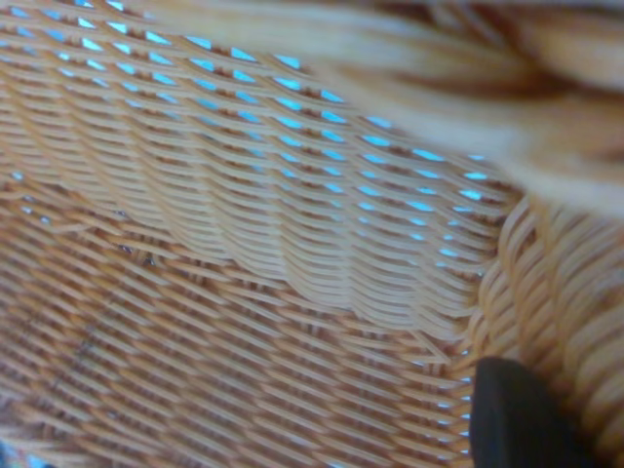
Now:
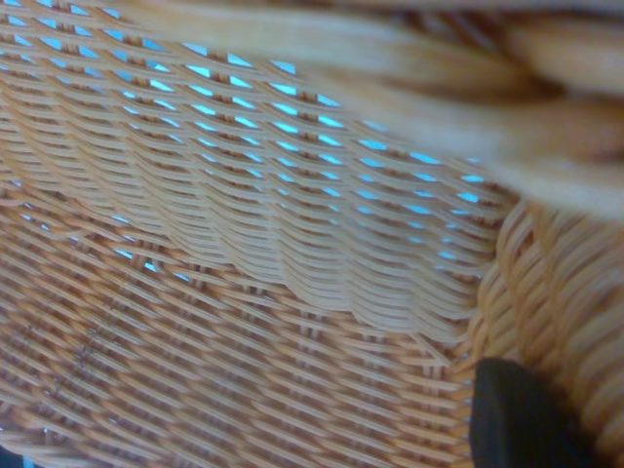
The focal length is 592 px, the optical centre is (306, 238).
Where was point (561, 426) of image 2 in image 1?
on the gripper
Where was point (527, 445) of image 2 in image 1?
on the gripper
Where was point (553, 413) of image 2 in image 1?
on the gripper
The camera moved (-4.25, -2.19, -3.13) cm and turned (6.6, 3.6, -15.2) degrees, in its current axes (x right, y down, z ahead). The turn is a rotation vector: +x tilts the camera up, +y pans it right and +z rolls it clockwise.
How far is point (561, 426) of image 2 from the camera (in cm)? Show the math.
Match in image 1: it moves with the camera, so can't triangulate
Estimated depth: about 9.5 cm
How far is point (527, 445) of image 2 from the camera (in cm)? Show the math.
Match in image 1: it moves with the camera, so can't triangulate
Estimated depth: about 9.0 cm
